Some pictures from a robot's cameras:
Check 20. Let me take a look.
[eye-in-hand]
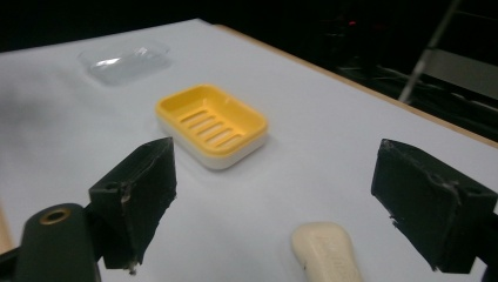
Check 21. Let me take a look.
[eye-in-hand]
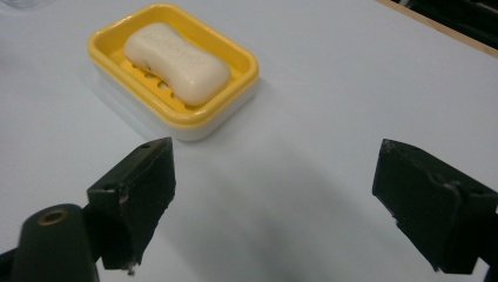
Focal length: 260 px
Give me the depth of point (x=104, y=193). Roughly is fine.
The range from the camera to point (x=104, y=193) is 61 millimetres.
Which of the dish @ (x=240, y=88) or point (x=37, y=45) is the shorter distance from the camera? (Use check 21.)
The nearer to the camera, of the dish @ (x=240, y=88) and point (x=37, y=45), is the dish @ (x=240, y=88).
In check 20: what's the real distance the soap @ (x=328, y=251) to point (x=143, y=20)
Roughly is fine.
The actual distance between the soap @ (x=328, y=251) and point (x=143, y=20) is close to 937 millimetres.
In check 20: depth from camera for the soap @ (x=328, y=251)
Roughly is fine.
The z-distance from the camera to the soap @ (x=328, y=251) is 196 millimetres.
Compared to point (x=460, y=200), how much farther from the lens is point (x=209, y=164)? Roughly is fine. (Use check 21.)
Behind point (x=460, y=200), at a greater camera distance, sits point (x=209, y=164), by 141 millimetres.
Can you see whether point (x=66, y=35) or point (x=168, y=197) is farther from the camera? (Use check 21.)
Looking at point (x=66, y=35) and point (x=168, y=197), the one further back is point (x=66, y=35).
